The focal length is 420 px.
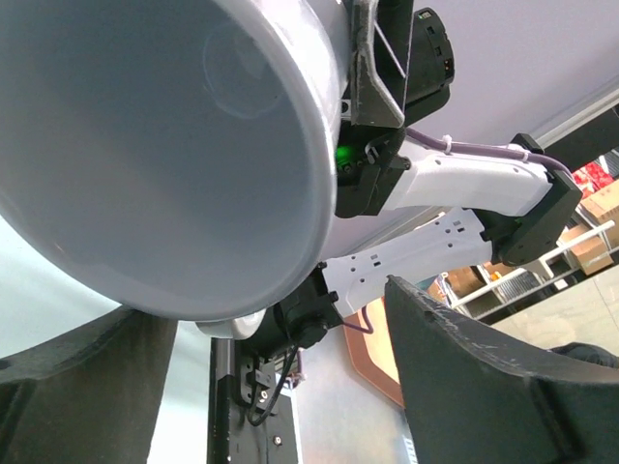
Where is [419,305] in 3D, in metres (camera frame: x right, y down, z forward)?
(0.029, 0.020, 0.112)

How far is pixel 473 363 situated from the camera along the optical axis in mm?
79

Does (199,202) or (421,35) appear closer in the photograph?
(199,202)

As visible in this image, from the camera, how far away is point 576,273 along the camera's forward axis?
11.403 feet

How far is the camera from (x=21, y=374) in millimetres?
62

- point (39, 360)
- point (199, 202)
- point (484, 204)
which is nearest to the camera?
point (39, 360)

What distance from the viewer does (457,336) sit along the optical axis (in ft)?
0.30

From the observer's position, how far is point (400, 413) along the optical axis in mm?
864

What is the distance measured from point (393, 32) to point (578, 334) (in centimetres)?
387.6

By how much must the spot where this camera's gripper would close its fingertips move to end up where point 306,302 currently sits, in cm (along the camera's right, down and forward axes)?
(0.5, 6.6, 35.8)

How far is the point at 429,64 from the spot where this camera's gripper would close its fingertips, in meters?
0.21

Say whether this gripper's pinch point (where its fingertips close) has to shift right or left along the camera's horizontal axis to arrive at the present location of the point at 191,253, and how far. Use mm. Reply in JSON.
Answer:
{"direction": "left", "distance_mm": 22}

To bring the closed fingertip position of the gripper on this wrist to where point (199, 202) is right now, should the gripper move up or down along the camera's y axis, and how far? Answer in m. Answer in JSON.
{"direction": "up", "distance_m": 0.028}

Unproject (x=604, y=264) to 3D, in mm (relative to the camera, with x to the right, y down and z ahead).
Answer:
(2332, 257, 3400)

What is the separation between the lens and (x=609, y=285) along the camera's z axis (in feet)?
11.04

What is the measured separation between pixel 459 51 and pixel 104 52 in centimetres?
67.8

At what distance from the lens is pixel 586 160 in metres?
0.85

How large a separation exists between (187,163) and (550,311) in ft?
13.08

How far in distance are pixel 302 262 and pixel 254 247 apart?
2.0 centimetres

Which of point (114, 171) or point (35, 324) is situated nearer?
point (114, 171)

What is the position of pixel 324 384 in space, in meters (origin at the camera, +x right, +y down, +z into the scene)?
(0.023, 0.249, 0.683)

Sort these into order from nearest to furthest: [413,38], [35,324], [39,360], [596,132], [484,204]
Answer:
[39,360]
[413,38]
[35,324]
[484,204]
[596,132]

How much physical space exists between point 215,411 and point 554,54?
73.6 centimetres

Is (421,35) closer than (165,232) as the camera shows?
No

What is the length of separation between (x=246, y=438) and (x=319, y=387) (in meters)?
0.22

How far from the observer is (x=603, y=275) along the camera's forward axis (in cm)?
341.1

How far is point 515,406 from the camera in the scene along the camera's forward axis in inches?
2.56
